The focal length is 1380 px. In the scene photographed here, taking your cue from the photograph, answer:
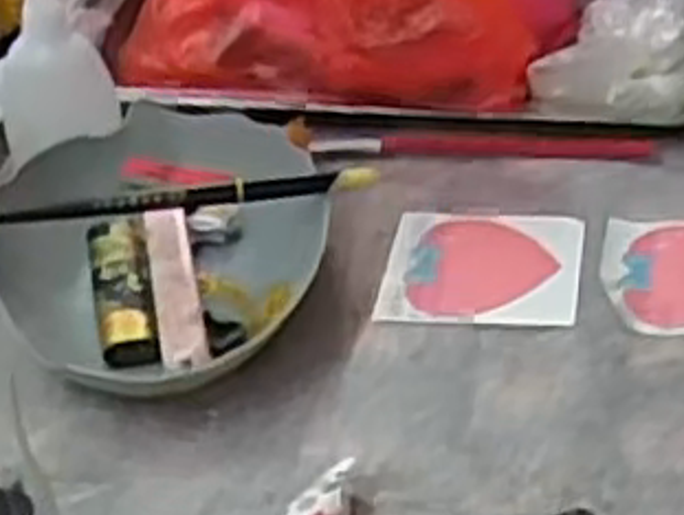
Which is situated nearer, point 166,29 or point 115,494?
point 115,494

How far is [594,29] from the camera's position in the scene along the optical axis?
0.64 metres

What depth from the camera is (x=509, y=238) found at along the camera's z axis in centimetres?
53.9

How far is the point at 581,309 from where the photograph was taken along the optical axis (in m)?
0.49

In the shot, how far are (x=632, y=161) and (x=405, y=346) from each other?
14.9 cm

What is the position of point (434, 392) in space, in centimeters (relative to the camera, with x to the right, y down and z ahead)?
(3.1, 4.6, 46.6)

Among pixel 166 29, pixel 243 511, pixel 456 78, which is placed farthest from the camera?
pixel 166 29

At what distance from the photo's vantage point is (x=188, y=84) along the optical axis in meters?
0.62

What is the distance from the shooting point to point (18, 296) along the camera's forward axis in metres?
0.49

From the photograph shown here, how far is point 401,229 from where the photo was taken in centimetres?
54.1

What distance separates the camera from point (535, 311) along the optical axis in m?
0.49

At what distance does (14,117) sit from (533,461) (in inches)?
10.67

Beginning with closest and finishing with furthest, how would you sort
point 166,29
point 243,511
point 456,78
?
point 243,511 → point 456,78 → point 166,29

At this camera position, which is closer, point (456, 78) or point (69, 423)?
point (69, 423)

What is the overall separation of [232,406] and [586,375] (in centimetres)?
11.9

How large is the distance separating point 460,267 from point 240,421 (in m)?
0.11

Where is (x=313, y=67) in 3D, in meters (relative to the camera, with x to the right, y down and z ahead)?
(-0.012, -0.083, 0.606)

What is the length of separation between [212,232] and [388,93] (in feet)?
0.33

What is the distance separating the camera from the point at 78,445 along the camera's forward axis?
454 millimetres

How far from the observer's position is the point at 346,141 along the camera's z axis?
1.933ft

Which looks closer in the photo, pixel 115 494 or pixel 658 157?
pixel 115 494

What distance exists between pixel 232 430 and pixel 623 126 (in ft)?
0.73

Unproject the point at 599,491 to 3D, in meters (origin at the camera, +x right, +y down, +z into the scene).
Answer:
(0.079, 0.072, 0.419)
